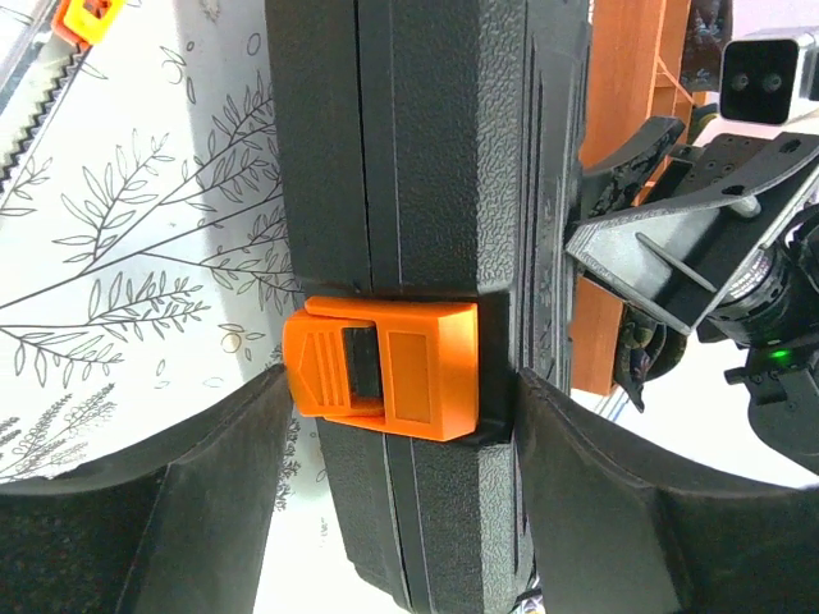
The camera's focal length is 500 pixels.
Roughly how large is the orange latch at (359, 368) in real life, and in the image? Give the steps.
True span: about 5.4 cm
Opposite edges: (286, 365), (476, 373)
Apparent span = sqrt((476 - 286)^2 + (373 - 365)^2) = 190 px
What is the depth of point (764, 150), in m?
0.226
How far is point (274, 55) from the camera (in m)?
0.127
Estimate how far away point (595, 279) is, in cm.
27.4
